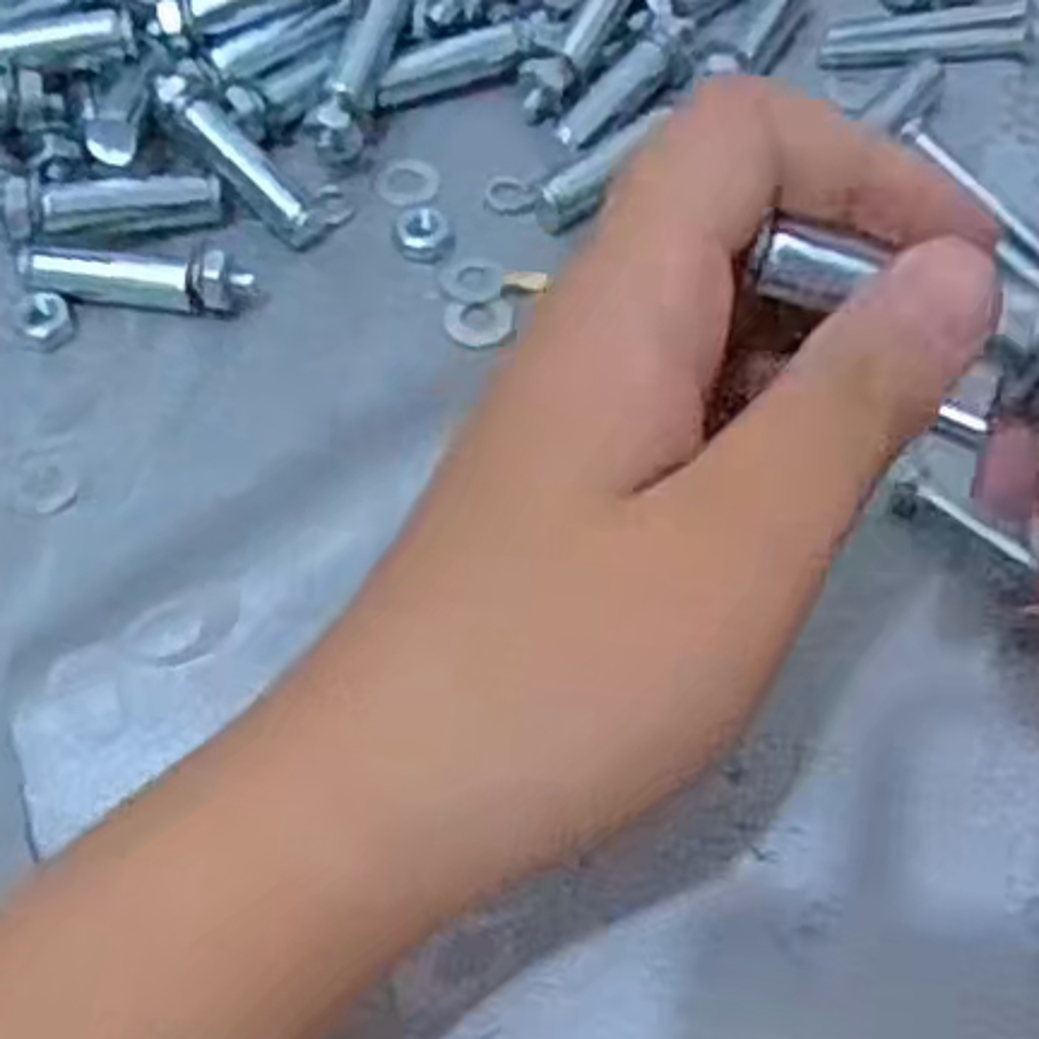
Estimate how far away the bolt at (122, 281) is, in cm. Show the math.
Edge pixels: (19, 278), (256, 285)
True span ≈ 5.5 cm
Span in the image = sqrt((256 - 19)^2 + (285 - 278)^2) = 237 px
Focal length ≈ 1410 px
Distance = focal length * true span / span in the image = 1410 * 5.5 / 237 = 32.7 cm
